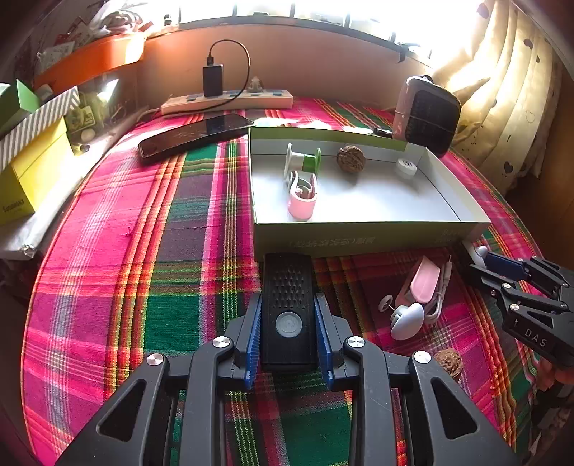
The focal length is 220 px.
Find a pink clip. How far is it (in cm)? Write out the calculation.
Position in the image: (301, 191)
Edge pixels: (288, 194), (316, 196)
Size in pixels = √((316 − 288)² + (196 − 194)²) = 28 px
Actual size ≈ 2.2 cm
Depth = focal length × actual size ÷ size in pixels = 220 × 2.2 ÷ 28 = 17.3 cm
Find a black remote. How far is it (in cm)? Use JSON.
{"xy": [287, 314], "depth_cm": 10.7}
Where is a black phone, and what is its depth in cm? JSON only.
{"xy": [196, 134], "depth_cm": 24.6}
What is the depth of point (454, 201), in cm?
21.2
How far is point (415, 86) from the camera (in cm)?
23.2
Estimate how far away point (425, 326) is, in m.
0.126
